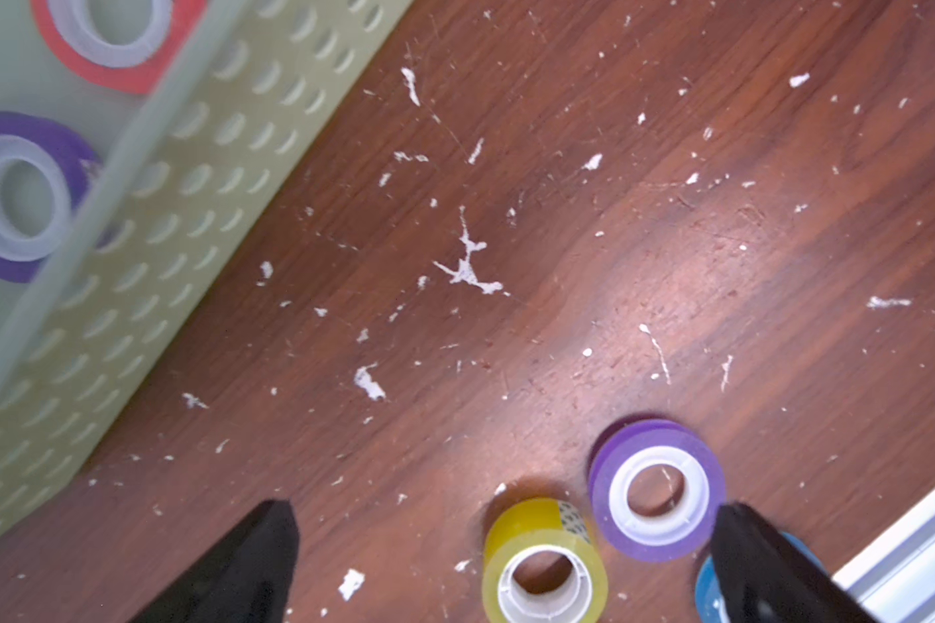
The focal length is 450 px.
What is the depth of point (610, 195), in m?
0.170
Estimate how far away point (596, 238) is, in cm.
17.2
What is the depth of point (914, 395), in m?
0.186
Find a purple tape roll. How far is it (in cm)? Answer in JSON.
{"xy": [654, 442], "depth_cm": 17.5}
